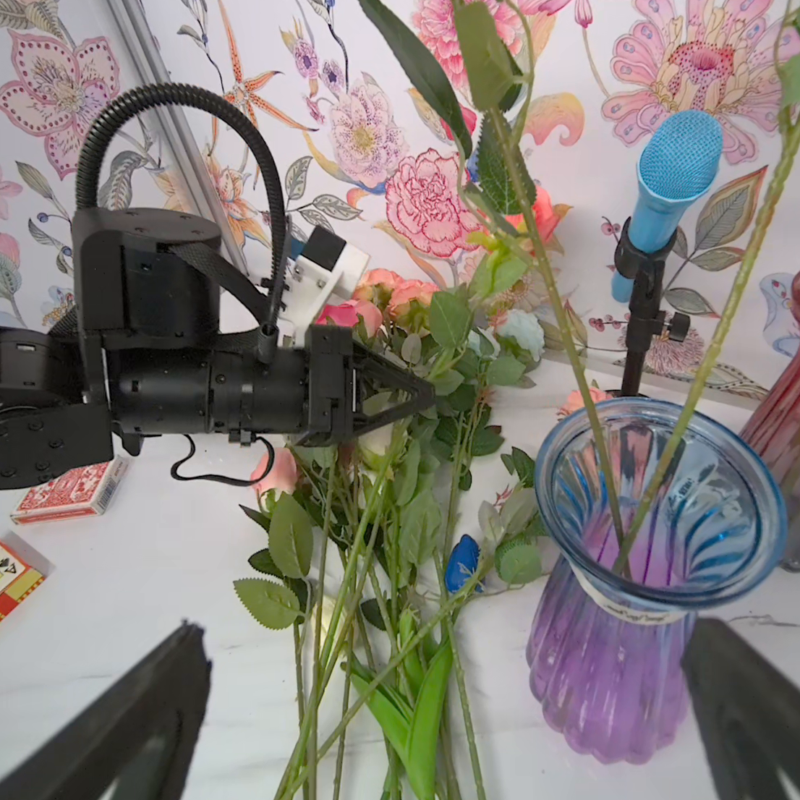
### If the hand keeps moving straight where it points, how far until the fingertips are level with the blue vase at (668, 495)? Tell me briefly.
Estimated 5.3 in.

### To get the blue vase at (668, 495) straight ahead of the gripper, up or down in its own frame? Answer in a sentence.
Go down.

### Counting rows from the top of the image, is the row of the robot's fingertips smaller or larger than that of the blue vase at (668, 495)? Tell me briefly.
The row number is larger for the robot's fingertips.

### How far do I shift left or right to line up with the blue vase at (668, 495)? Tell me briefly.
4.5 in to the right.

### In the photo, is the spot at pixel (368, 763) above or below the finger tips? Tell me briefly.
The spot at pixel (368, 763) appears below the finger tips in the photo.

